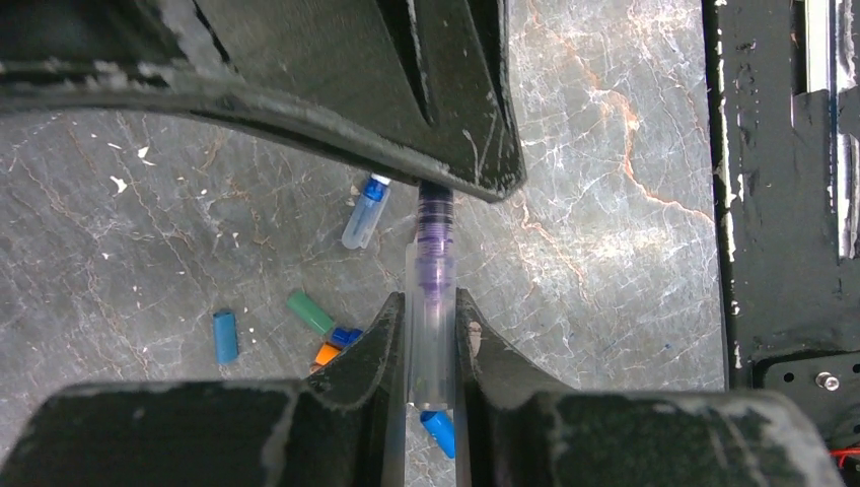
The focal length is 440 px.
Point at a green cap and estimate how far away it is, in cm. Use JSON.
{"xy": [299, 303], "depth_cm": 26.3}
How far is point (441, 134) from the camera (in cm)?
9.8
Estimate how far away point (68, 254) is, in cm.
27.0
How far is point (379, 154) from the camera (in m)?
0.089
